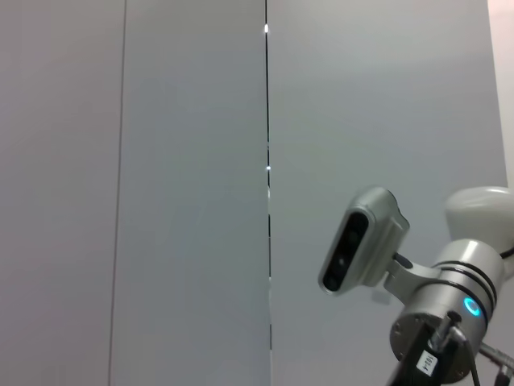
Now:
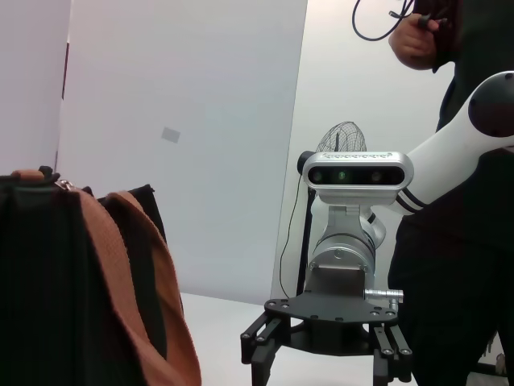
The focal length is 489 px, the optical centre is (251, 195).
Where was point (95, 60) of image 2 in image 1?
[297, 227]
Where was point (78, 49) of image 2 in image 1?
[280, 219]
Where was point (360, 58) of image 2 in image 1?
out of view
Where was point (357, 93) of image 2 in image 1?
out of view
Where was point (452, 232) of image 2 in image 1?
out of view
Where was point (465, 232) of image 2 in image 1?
out of view
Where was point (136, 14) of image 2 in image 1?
[329, 178]
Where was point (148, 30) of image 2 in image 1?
[342, 191]
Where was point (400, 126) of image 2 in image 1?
out of view
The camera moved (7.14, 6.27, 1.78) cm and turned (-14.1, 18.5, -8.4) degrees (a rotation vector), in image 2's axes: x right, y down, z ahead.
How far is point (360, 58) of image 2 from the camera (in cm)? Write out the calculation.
In image 1: out of view, so can't triangulate
Estimated depth ≈ 251.7 cm
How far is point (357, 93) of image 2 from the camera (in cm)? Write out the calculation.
In image 1: out of view, so can't triangulate
Estimated depth ≈ 253.4 cm
